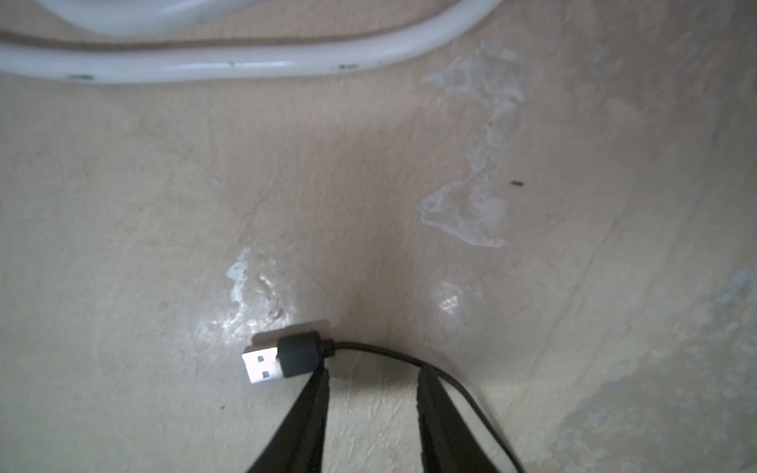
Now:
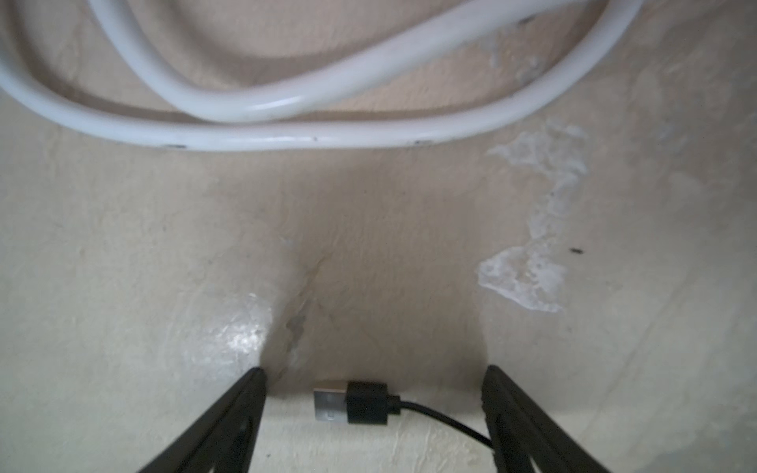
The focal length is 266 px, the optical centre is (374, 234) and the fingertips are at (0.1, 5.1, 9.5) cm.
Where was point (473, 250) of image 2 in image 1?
[414, 185]
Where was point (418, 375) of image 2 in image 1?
[367, 317]
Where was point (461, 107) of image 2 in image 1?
[390, 29]
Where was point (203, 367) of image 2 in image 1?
[145, 321]
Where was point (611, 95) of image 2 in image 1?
[545, 15]
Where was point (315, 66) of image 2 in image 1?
out of view
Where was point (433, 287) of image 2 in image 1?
[376, 226]
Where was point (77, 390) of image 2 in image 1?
[13, 352]
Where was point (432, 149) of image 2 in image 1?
[365, 78]
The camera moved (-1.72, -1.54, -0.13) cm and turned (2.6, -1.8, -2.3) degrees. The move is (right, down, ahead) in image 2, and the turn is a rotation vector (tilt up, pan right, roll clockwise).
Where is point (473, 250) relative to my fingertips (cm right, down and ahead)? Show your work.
Match in image 1: (414, 185)
Lens distortion: small
With the camera's turn undone = (414, 185) rotated by (-2.6, 1.8, 2.3) degrees = (424, 199)
Disparity in y = 199 - 250 = -51 px
Pixels from centre = 199 - 234 = -35 px
Depth = (focal length * move down - pixels from centre * move ahead) / disparity = (266 * (-1.54) - (-35) * (-0.13)) / (-51) = (-409.64 - 4.55) / (-51) = -414.19 / (-51) = 8.1 cm
Right of the camera = (x - centre x) * depth / focal length = (473 - 374) * 8.1 / 266 = 3.0 cm
Down from the camera = (y - centre y) * depth / focal length = (250 - 234) * 8.1 / 266 = 0.5 cm
Offset = (right, down, depth) - fingertips = (3.0, 0.5, 8.1) - (0.1, 5.1, 9.5) = (2.9, -4.6, -1.4) cm
Is that point where the fingertips would close? no
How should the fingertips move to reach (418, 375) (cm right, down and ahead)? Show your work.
Match in image 1: (367, 317)
Lens distortion: small
With the camera's turn undone = (367, 317) rotated by (-2.6, 1.8, 2.3) degrees = (372, 330)
Disparity in x = 372 - 418 = -46 px
Pixels from centre = 372 - 374 = -2 px
Depth = (focal length * move right - pixels from centre * move ahead) / disparity = (266 * (-1.72) - (-2) * (-0.13)) / (-46) = (-457.52 - 0.26) / (-46) = -457.78 / (-46) = 10.0 cm
Right of the camera: about 1.7 cm
Down from the camera: about 4.9 cm
Offset = (right, down, depth) - fingertips = (1.7, 4.9, 10.0) - (0.1, 5.1, 9.5) = (1.6, -0.2, 0.5) cm
Is that point where the fingertips would close? yes
